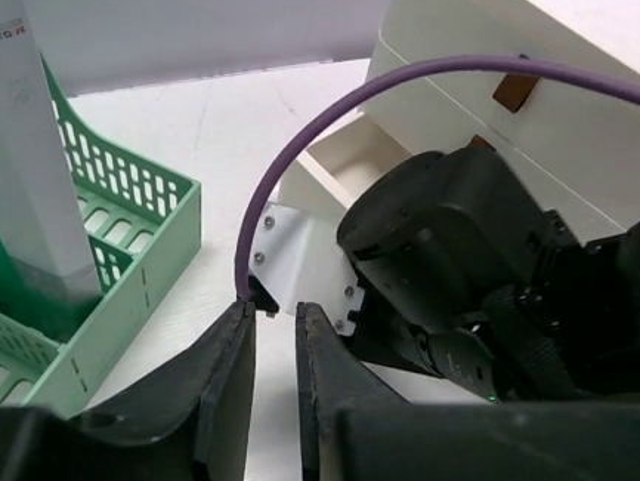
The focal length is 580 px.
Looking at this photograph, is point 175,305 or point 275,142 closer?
point 175,305

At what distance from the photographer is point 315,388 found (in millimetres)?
88

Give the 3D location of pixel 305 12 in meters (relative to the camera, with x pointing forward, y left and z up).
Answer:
(0.650, 0.017, 0.254)

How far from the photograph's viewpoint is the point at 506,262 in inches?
8.49

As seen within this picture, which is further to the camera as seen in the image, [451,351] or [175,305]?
[175,305]

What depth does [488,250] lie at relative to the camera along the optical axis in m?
0.215

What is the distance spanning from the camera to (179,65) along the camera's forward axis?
0.640m

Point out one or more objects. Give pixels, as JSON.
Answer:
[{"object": "green mesh file rack", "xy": [117, 243]}]

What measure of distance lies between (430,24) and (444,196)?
27.9cm

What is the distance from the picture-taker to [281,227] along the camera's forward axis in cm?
29.9

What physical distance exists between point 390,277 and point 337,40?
0.529 m

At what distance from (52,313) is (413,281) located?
0.896 ft

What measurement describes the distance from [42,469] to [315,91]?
2.150ft

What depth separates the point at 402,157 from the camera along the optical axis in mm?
592

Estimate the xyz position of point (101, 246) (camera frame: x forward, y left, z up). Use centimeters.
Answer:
(41.6, 15.9, -0.4)

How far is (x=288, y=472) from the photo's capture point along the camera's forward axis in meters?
0.422

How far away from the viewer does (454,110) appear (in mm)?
465

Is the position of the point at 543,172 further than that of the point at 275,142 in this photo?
No
